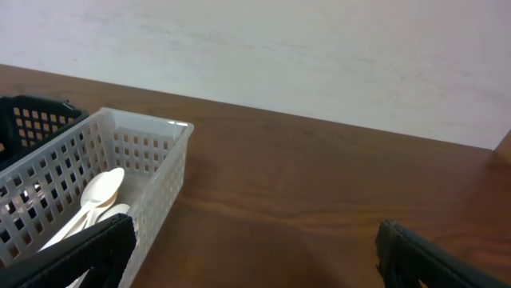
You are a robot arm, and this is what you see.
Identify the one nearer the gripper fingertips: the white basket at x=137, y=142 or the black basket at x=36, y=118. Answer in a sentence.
The hand is nearer to either the white basket at x=137, y=142 or the black basket at x=36, y=118, and that one is the white basket.
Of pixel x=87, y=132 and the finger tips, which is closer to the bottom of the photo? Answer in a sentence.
The finger tips are closer to the bottom edge than pixel x=87, y=132.
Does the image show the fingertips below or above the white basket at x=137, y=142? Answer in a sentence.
The fingertips appear below the white basket at x=137, y=142 in the image.
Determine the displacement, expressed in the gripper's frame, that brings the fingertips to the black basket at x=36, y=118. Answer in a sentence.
In the end effector's own frame, reaching the black basket at x=36, y=118 takes a move of 28.6 cm to the left, 4.0 cm down and 24.5 cm forward.
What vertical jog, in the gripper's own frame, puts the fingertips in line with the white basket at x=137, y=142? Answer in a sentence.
The up/down move of the end effector in its own frame that lines it up with the white basket at x=137, y=142 is 6.7 cm down.
